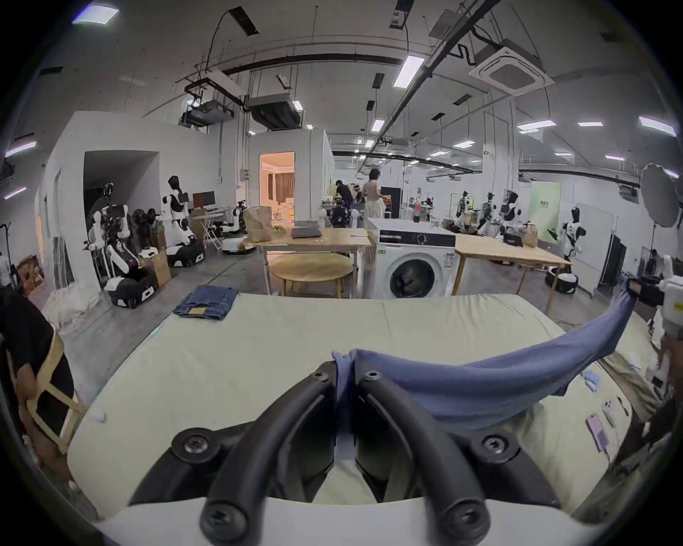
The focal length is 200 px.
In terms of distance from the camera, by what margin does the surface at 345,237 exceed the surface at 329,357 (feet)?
3 ft
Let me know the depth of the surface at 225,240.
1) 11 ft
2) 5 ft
1)
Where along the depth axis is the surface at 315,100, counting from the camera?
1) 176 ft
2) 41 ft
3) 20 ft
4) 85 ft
3)
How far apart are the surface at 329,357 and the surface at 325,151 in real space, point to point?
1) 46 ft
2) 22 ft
2)
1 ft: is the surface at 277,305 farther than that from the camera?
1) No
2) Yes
2)
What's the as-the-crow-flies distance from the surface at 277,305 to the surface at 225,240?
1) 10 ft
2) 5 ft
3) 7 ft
1)
